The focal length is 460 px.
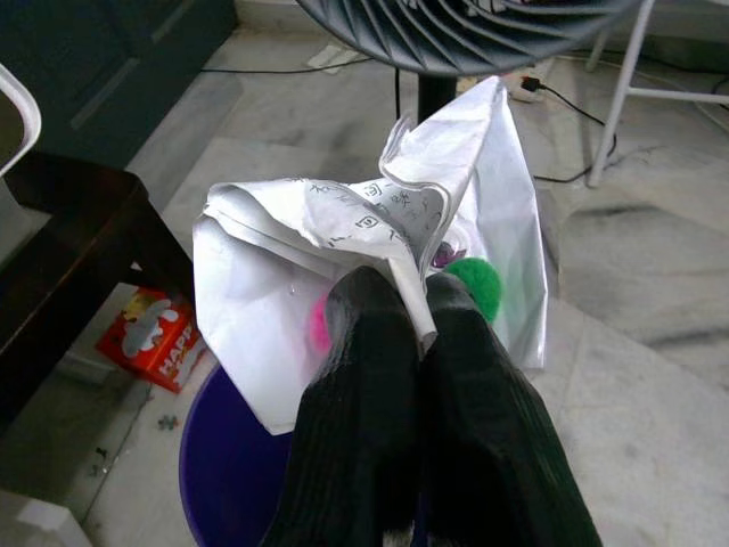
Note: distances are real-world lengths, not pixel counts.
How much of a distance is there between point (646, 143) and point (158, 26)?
3.657 ft

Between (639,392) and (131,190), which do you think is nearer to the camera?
(131,190)

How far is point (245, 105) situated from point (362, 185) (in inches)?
44.14

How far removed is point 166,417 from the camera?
0.776 metres

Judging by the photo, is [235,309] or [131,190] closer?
[235,309]

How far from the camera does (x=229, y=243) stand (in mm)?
114

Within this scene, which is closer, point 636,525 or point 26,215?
point 26,215

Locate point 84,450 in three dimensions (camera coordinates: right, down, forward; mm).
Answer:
(-445, 284, 756)

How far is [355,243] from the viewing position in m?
0.095

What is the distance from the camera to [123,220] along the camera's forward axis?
1.425 feet

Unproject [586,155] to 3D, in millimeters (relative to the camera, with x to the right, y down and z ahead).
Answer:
(481, -254, 988)

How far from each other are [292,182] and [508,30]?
0.226m

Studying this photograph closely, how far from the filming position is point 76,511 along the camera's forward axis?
71.0 centimetres

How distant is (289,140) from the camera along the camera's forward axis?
105.6cm

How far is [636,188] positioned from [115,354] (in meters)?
1.010

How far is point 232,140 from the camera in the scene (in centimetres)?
107.1

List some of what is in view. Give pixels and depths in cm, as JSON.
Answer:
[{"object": "crumpled white wrapper", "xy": [342, 217], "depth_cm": 10.3}, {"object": "small red box", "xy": [154, 342], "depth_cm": 72.4}]

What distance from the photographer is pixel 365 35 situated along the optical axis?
282 millimetres
